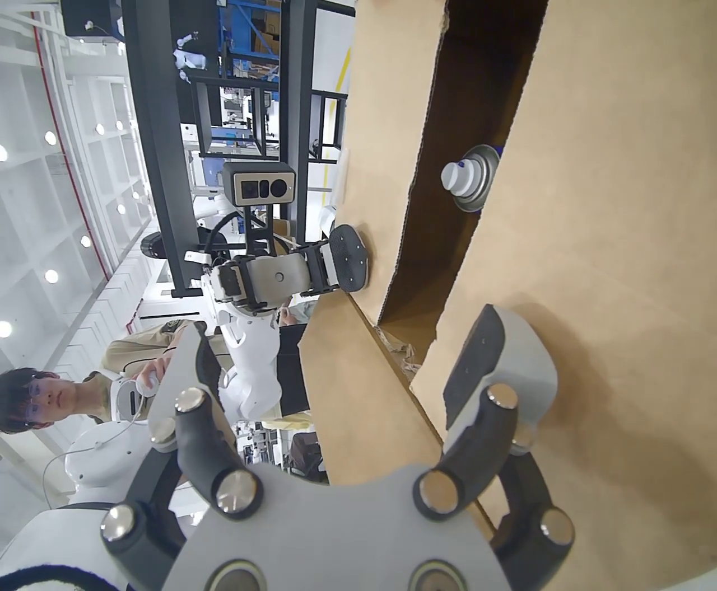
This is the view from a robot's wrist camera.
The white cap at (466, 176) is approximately 2.6 cm in width.
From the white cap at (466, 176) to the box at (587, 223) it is 9.9 cm.
